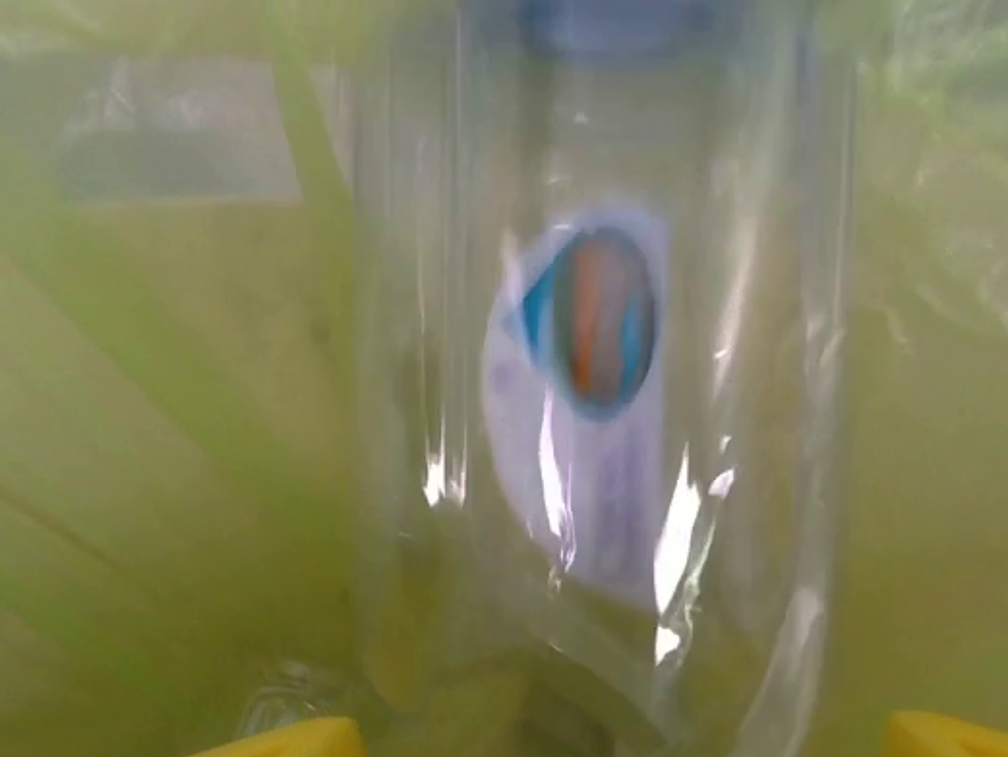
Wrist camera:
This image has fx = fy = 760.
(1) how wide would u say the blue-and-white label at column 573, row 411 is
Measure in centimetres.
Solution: 2.9
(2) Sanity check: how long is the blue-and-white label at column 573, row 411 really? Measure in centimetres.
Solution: 5.6
